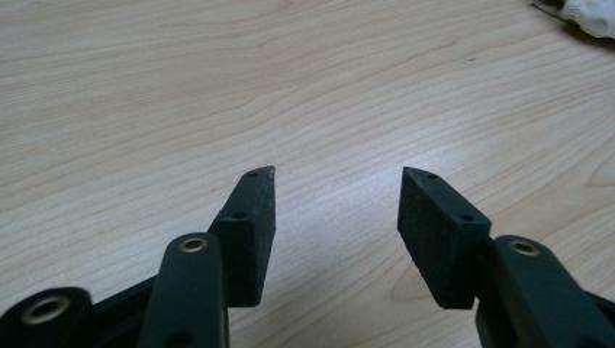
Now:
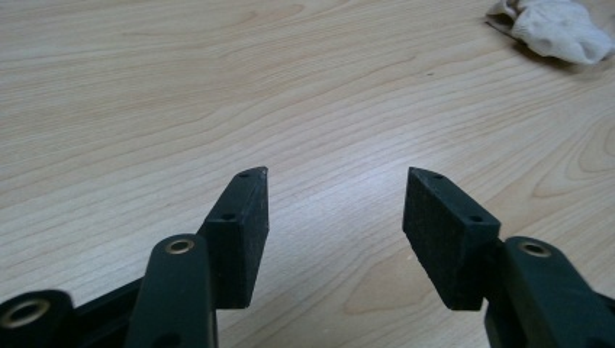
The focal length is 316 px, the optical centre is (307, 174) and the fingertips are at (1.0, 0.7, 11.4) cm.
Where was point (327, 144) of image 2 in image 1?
[367, 131]
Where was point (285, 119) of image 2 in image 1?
[324, 106]
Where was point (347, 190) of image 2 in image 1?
[390, 177]
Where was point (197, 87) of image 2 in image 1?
[237, 75]
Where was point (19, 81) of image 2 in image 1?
[71, 72]
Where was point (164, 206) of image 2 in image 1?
[209, 191]
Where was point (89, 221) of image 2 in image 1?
[139, 203]
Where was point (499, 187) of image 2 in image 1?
[551, 175]
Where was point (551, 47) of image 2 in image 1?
[607, 27]
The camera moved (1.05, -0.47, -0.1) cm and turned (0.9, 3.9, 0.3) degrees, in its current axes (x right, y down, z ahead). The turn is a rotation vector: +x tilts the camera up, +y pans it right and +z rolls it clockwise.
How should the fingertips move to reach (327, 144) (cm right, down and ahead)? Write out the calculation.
Match in image 1: (367, 131)
Lens distortion: small
Without the rotation = (367, 131) rotated by (-0.9, -3.9, -0.3) degrees = (345, 136)
Disparity in x = 345 - 327 = 18 px
Pixels from centre = 345 - 307 = 38 px
Depth = (focal length * move right - pixels from centre * move ahead) / disparity = (316 * 1.05 - 38 * (-0.1)) / 18 = (331.8 - (-3.8)) / 18 = 335.6 / 18 = 18.6 cm
Right of the camera = (x - centre x) * depth / focal length = (327 - 307) * 18.6 / 316 = 1.2 cm
Down from the camera = (y - centre y) * depth / focal length = (144 - 174) * 18.6 / 316 = -1.8 cm
From the fingertips = (right, down, depth) - fingertips = (1.2, -1.8, 18.6) - (1.0, 0.7, 11.4) = (0.2, -2.5, 7.2) cm
Is that point where the fingertips would close? no
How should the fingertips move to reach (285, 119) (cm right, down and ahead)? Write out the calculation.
Match in image 1: (324, 106)
Lens distortion: small
Without the rotation = (324, 106) rotated by (-0.9, -3.9, -0.3) degrees = (302, 111)
Disparity in x = 302 - 285 = 17 px
Pixels from centre = 302 - 307 = -5 px
Depth = (focal length * move right - pixels from centre * move ahead) / disparity = (316 * 1.05 - (-5) * (-0.1)) / 17 = (331.8 - 0.5) / 17 = 331.3 / 17 = 19.5 cm
Right of the camera = (x - centre x) * depth / focal length = (285 - 307) * 19.5 / 316 = -1.4 cm
Down from the camera = (y - centre y) * depth / focal length = (119 - 174) * 19.5 / 316 = -3.4 cm
From the fingertips = (right, down, depth) - fingertips = (-1.4, -3.4, 19.5) - (1.0, 0.7, 11.4) = (-2.4, -4.1, 8.1) cm
Is that point where the fingertips would close? no
